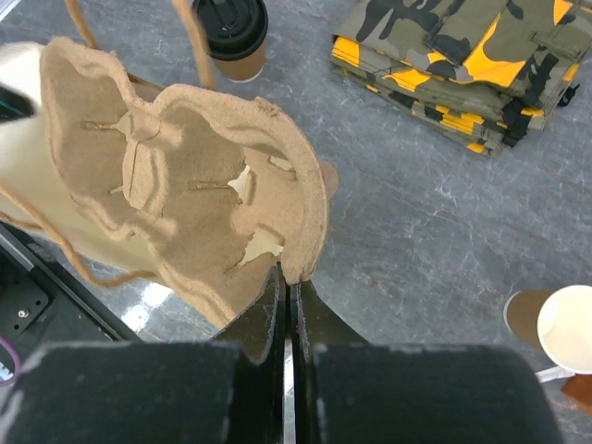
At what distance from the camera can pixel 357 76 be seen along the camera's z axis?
471 millimetres

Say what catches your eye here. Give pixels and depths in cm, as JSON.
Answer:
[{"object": "lidless tan cup", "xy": [566, 326], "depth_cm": 36.7}, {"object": "pulp cup carrier", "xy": [185, 176], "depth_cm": 17.4}, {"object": "folded camouflage cloth", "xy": [453, 65], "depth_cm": 44.5}]

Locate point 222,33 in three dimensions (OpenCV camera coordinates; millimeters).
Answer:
(-78, -206, 391)

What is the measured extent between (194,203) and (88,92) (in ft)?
0.33

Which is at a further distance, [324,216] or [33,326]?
[33,326]

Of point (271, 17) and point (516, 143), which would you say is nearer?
point (516, 143)

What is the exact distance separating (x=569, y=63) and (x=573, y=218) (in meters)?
0.19

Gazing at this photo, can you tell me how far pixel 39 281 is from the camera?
18.61 inches

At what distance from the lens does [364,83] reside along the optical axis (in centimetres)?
47.4

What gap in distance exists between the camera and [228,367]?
0.110 feet

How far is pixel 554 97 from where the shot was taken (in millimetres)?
446

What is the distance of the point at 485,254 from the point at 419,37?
0.948ft

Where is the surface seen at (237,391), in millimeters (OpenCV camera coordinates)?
(-6, 17, 37)

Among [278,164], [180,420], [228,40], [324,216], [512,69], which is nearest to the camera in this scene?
[180,420]

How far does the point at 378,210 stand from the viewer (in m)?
0.47

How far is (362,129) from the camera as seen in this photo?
1.585ft

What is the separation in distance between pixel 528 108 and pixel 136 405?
0.52 m

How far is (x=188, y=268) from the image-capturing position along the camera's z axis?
178 millimetres
